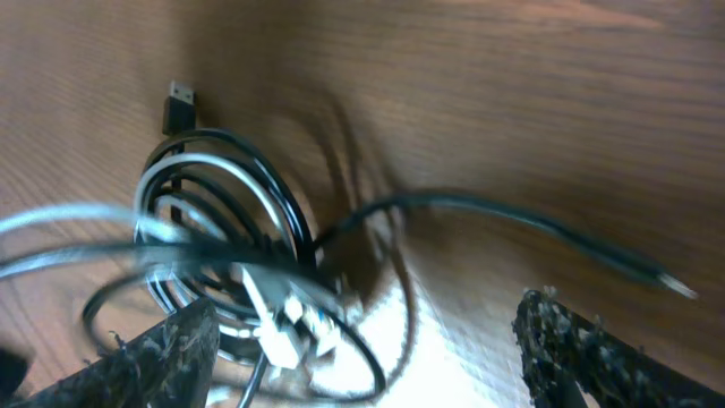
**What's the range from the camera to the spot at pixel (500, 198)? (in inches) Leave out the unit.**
5.1

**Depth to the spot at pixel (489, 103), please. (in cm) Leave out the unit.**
13.3

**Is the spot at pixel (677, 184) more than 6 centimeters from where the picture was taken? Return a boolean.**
True

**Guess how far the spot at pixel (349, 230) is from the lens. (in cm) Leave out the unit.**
15.4

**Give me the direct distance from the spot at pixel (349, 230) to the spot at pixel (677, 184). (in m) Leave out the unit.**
0.110

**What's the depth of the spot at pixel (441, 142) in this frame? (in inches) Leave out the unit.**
5.5

